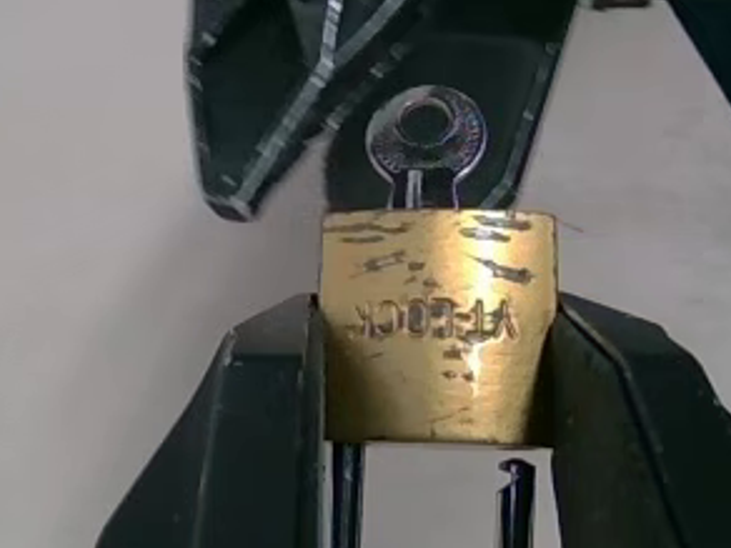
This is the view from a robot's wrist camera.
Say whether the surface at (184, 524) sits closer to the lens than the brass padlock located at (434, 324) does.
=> Yes.
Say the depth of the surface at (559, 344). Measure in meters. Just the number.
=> 0.097
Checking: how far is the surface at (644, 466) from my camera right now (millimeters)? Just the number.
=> 72
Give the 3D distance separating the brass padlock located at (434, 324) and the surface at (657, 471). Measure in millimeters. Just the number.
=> 30
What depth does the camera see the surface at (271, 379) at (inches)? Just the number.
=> 3.2
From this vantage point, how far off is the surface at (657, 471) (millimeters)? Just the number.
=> 71
